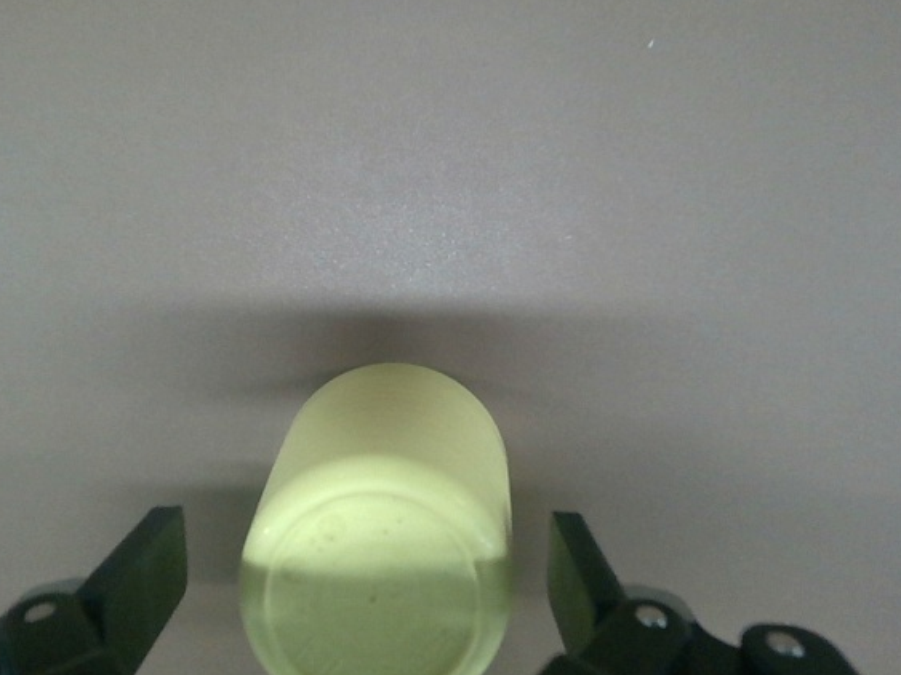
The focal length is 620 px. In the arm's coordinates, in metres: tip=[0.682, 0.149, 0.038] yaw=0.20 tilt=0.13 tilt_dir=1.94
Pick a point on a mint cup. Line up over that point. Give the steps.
Mint cup: at (375, 567)
Spot straight below the gripper: (373, 526)
Gap right in the image ≈ 0.004 m
Gap up in the image ≈ 0.007 m (measured parallel to the ground, though from here the point appears below the landing spot)
Image right, in the arm's axes = (cos(yaw), sin(yaw)) = (cos(0.20), sin(0.20)) = (0.980, 0.199)
Image up, in the arm's axes = (-sin(yaw), cos(yaw)) = (-0.199, 0.980)
Move = gap right × image right + gap up × image up = 0.004 × (0.980, 0.199) + 0.007 × (-0.199, 0.980) = (0.003, 0.008) m
Target = tip + move = (0.682, 0.149) + (0.003, 0.008) = (0.685, 0.157) m
Length of the move = √(0.003² + 0.008²) = 0.009 m
Lined up before moving (within 0.02 m)? 0.009 < 0.02, so yes
